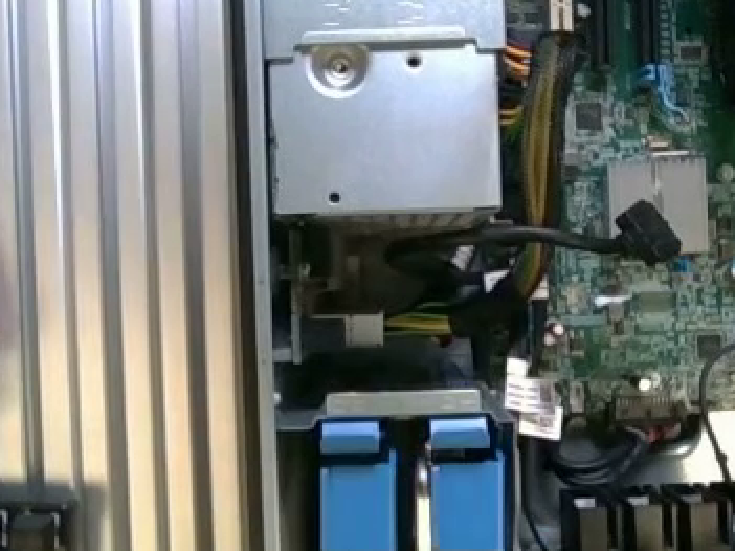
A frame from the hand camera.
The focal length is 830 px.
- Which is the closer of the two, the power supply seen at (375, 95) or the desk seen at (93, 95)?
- the power supply
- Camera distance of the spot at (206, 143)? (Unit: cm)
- approximately 40.1 centimeters
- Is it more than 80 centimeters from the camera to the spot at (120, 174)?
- no
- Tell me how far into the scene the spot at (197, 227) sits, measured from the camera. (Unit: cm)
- approximately 40.0 centimeters
